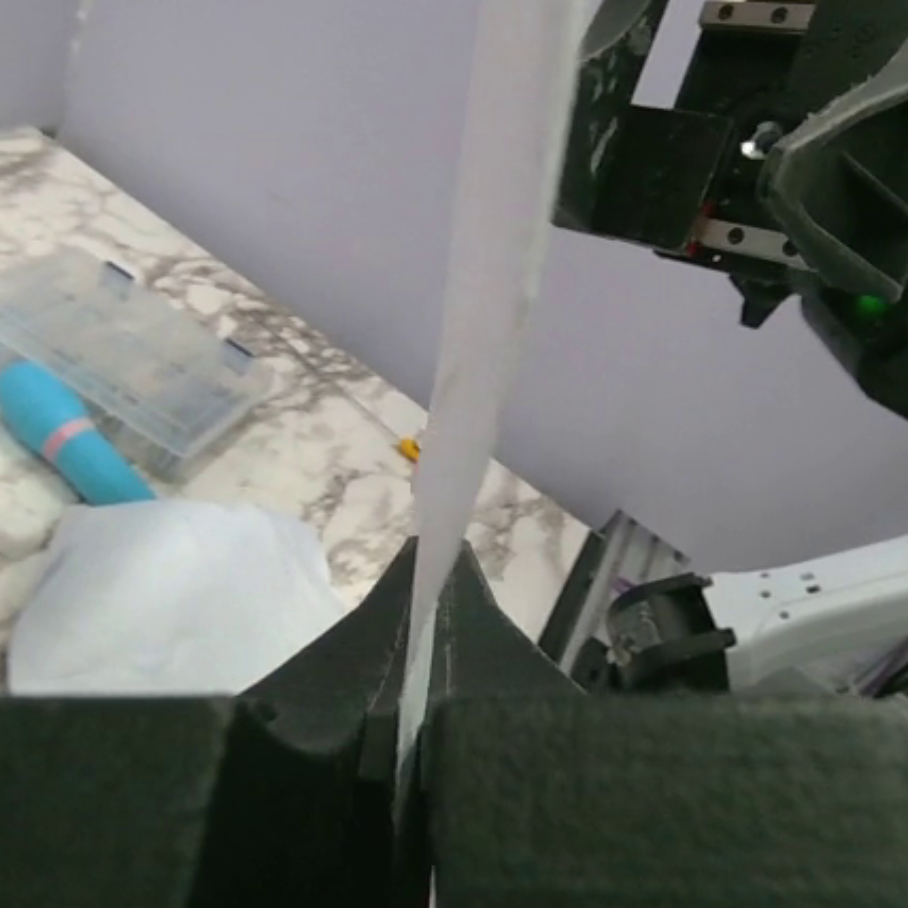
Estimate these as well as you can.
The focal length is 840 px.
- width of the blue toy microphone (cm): 3.6
